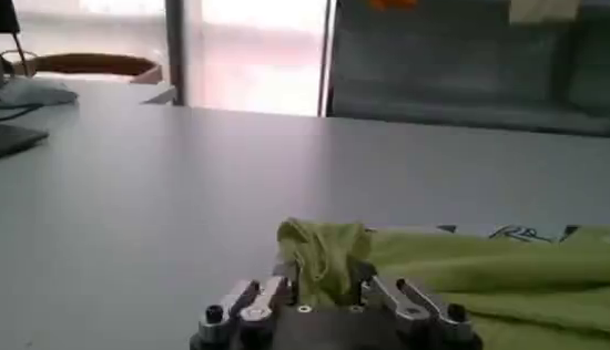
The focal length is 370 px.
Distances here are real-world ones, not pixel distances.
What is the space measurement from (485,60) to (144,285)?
1582 mm

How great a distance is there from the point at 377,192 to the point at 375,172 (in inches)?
2.19

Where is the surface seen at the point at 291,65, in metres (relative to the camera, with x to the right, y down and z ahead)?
(-0.064, -0.501, 1.693)

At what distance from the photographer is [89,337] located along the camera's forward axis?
171 mm

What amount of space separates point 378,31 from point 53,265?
1.426 metres

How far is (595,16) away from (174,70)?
1.718m

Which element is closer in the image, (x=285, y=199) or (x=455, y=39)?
(x=285, y=199)

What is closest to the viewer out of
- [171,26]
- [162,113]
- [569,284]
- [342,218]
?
[569,284]

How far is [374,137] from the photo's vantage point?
1.771 ft

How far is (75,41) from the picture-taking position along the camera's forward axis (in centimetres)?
172.7

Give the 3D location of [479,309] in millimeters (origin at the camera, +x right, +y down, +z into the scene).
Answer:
(98, 76, 203)

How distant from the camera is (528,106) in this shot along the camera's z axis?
50.68 inches

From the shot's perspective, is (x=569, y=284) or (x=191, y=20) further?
(x=191, y=20)

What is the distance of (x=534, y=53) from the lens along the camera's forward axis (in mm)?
1452

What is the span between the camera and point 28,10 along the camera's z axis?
5.519 feet

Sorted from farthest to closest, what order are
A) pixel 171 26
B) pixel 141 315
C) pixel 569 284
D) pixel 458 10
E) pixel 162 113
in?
pixel 171 26
pixel 458 10
pixel 162 113
pixel 569 284
pixel 141 315

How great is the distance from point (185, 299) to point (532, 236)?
0.267 meters

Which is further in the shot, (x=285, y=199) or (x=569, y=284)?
(x=285, y=199)

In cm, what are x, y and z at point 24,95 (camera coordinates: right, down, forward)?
(-43.4, -12.3, 56.2)

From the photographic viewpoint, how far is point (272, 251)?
0.247 meters

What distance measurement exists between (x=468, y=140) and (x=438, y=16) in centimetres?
104.0

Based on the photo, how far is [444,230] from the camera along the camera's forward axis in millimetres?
292

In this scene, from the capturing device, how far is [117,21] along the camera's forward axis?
5.538 ft
